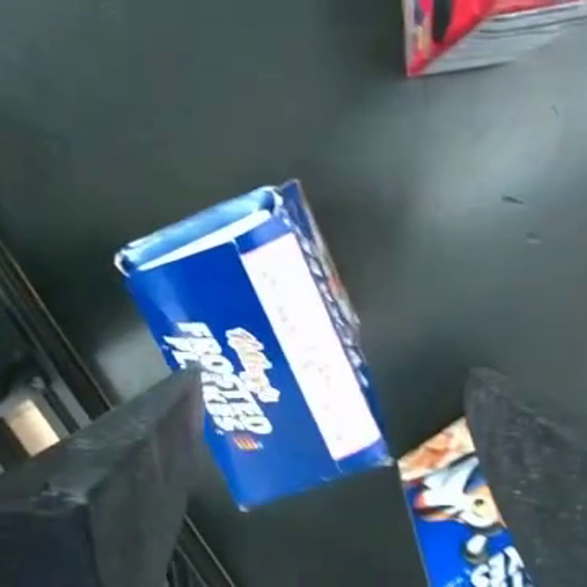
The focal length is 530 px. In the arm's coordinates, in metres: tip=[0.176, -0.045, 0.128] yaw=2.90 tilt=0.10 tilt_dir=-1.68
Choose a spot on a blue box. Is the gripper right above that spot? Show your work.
Blue box: at (250, 367)
Where the gripper would land: (332, 362)
Error right in the picture ~ -0.019 m
Error up in the picture ~ -0.001 m
Picture right, in the arm's axes = (cos(yaw), sin(yaw)) = (cos(2.90), sin(2.90)) = (-0.971, 0.239)
Picture up, in the arm's axes = (-sin(yaw), cos(yaw)) = (-0.239, -0.971)
Move = error right * picture right + error up * picture up = -0.019 * (-0.971, 0.239) + (-0.001) * (-0.239, -0.971) = (0.019, -0.004) m
New position = tip + move = (0.176, -0.045) + (0.019, -0.004) = (0.195, -0.049) m
Distance to move = sqrt(0.019**2 + (-0.004)**2) = 0.019 m
Lined up (within 0.02 m)? 0.019 < 0.02, so yes
